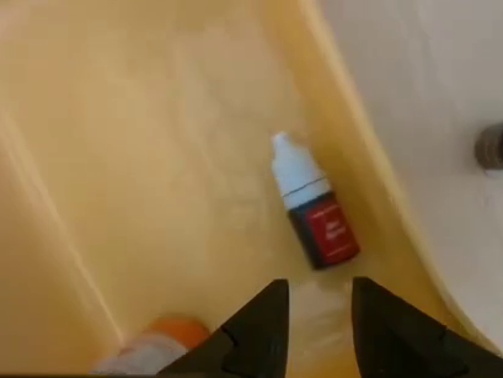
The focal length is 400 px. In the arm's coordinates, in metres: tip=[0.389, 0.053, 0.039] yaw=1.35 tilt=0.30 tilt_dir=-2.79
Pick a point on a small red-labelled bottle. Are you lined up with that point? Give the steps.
Small red-labelled bottle: at (312, 218)
Spot straight below the gripper: (331, 271)
Gap right in the picture ~ -0.006 m
Gap up in the picture ~ 0.019 m
Picture right, in the arm's axes = (cos(yaw), sin(yaw)) = (cos(1.35), sin(1.35)) = (0.219, 0.976)
Picture up, in the arm's axes = (-sin(yaw), cos(yaw)) = (-0.976, 0.219)
Move = gap right * picture right + gap up * picture up = -0.006 * (0.219, 0.976) + 0.019 * (-0.976, 0.219) = (-0.020, -0.002) m
New position = tip + move = (0.389, 0.053) + (-0.020, -0.002) = (0.369, 0.051) m
Length of the move = sqrt((-0.020)**2 + (-0.002)**2) = 0.02010 m
Lined up (within 0.02 m)? 0.02010 >= 0.02, so no
